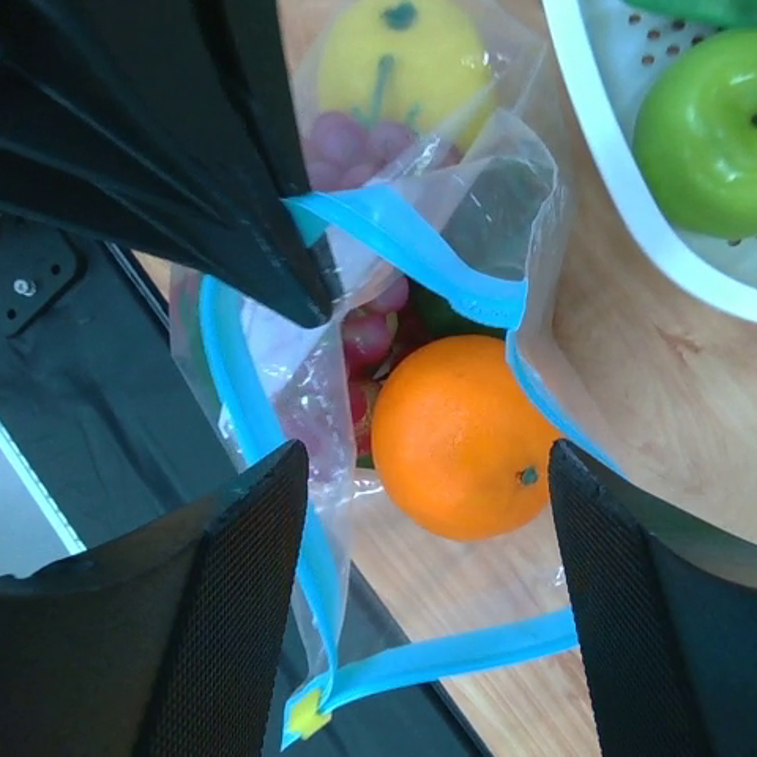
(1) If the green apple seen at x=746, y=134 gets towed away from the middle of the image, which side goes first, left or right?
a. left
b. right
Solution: b
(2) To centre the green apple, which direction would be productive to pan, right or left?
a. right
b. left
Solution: a
